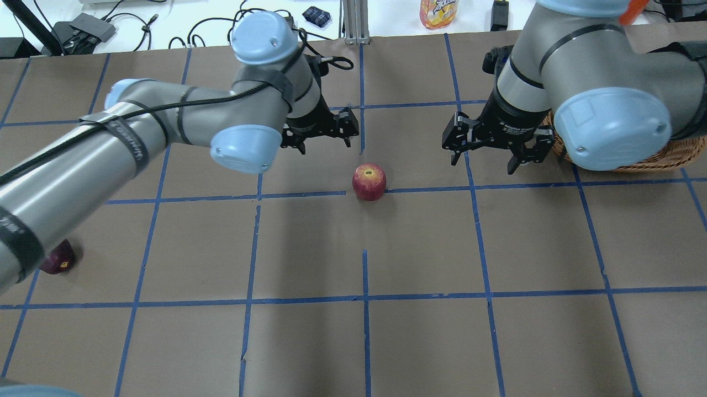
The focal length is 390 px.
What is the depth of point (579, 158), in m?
0.34
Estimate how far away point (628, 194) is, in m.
0.84
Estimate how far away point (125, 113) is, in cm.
42.1
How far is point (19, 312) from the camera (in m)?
0.81
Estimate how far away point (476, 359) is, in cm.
72.7
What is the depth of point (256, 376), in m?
0.74
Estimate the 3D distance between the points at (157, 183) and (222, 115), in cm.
56.7
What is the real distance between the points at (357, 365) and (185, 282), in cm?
40.0
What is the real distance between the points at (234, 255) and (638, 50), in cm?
113.7
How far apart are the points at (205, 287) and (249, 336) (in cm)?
14.3
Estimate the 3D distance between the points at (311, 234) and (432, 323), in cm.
31.3
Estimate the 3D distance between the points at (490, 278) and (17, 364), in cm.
96.6
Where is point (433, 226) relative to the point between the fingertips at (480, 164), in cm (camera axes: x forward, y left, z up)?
21.0, 3.4, -11.7
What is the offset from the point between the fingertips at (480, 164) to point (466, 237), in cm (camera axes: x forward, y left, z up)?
19.7, -3.3, -14.0
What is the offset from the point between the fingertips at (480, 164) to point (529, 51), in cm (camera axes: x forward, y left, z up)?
-23.2, 2.5, 9.6
